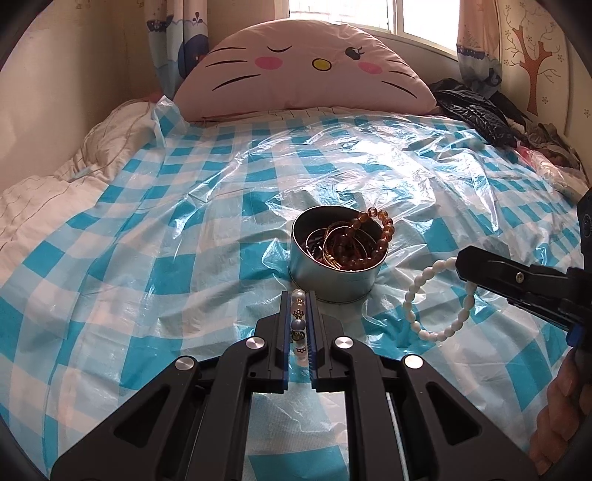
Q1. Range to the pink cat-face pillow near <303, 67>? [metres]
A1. Roughly 0.654 m.

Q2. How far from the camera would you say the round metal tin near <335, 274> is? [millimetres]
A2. Roughly 185 mm.

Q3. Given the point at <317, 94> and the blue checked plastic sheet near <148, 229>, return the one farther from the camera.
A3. The point at <317, 94>.

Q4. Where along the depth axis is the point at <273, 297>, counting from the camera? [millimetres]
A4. Roughly 205 mm.

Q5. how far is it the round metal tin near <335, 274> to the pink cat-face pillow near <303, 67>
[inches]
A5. Roughly 31.9 in.

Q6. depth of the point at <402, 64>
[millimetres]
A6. Roughly 677 mm.

